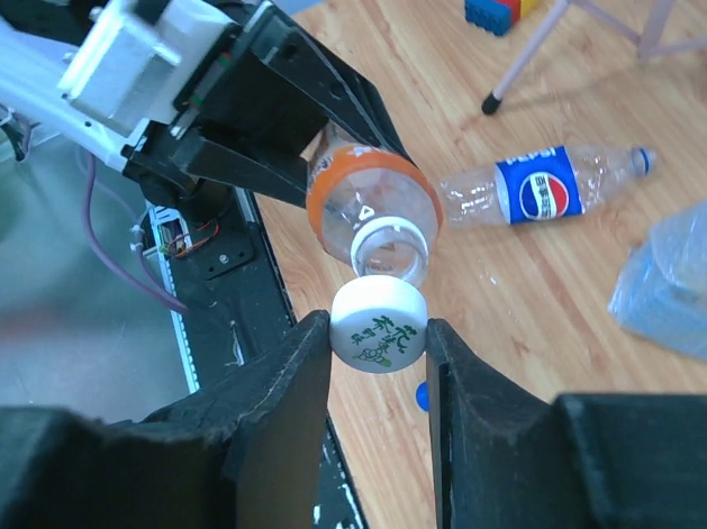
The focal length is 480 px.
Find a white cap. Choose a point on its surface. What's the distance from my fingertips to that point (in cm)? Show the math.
Where the fingertips would meet: at (378, 325), depth ≈ 14.9 cm
White cap: at (379, 320), depth ≈ 13.7 cm
Forward = object depth - fingertip depth = 13.7 - 14.9 = -1.2 cm
Right of the fingertips ≈ 0.1 cm
Down from the fingertips ≈ -0.3 cm
Straight-line distance = √(forward² + right² + down²) = √((-1.2)² + 0.1² + (-0.3)²) = 1.2 cm
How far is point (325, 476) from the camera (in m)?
0.467
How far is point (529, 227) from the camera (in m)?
0.527
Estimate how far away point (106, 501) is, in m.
0.043
